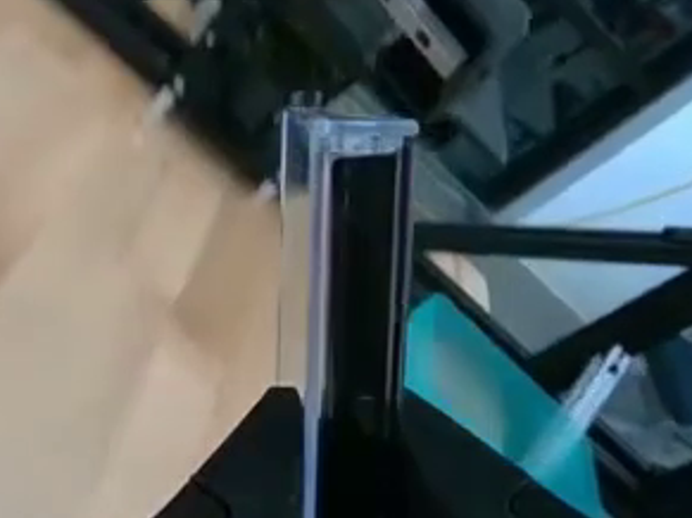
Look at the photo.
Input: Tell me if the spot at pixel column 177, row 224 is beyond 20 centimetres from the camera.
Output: Yes.
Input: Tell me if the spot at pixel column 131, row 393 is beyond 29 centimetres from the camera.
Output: Yes.
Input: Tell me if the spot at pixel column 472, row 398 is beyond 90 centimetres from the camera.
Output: No.
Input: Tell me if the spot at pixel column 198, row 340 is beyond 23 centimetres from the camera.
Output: Yes.
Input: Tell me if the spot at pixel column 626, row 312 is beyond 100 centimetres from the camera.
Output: No.
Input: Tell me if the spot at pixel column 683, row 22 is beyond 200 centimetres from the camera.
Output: Yes.
